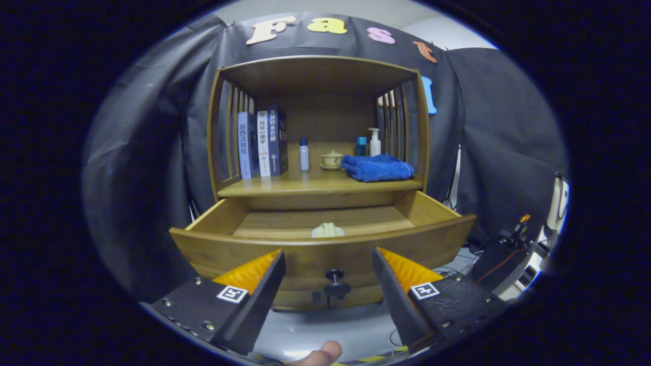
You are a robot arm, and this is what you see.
The pulled-out drawer seen at x=325, y=244 — depth?
about 18 centimetres
What depth does the camera see point x=323, y=143 at?
about 68 centimetres
what's the real distance point x=224, y=92 to the pulled-out drawer seen at x=325, y=244
about 79 centimetres
Work out how far point x=265, y=118 is from the camera's viewpoint.
about 46 centimetres
Tell me the distance from the viewpoint to point x=391, y=236.
about 19 centimetres
Please compute the straight-line distance between point x=265, y=118 and point x=415, y=91.
about 47 centimetres
Can you measure point x=187, y=164 to point x=391, y=236?
about 79 centimetres
Camera-to-point x=213, y=129 range?
about 30 centimetres
